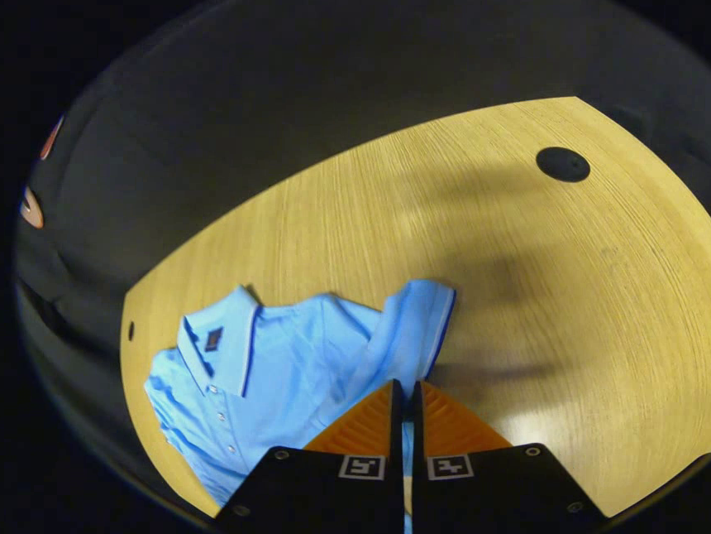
Operator: In this picture, how far from the camera is the surface at column 414, row 95 in millimeters? Roughly is fine. Tell me briefly.
Robot: Around 226 millimetres.
Operator: In this picture, how far from the camera is the wooden table at pixel column 550, row 312 in millimeters? Roughly is fine. Tell me briefly.
Robot: Around 137 millimetres.
Operator: In this picture, how far from the camera is the light blue polo shirt at pixel column 277, row 355 in millimeters? Roughly is fine. Tell me briefly.
Robot: Around 213 millimetres.
